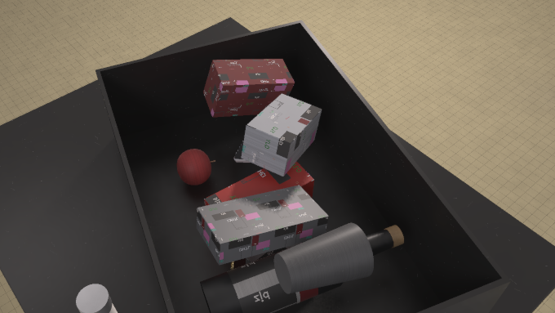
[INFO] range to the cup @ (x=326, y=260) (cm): 67.1
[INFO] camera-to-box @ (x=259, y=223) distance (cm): 74.0
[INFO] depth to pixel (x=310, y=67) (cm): 103.6
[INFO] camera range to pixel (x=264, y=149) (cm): 82.7
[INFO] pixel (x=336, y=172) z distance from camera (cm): 99.2
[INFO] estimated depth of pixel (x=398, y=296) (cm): 82.9
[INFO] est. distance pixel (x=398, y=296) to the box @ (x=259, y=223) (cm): 25.8
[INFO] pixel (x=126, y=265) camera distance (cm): 85.3
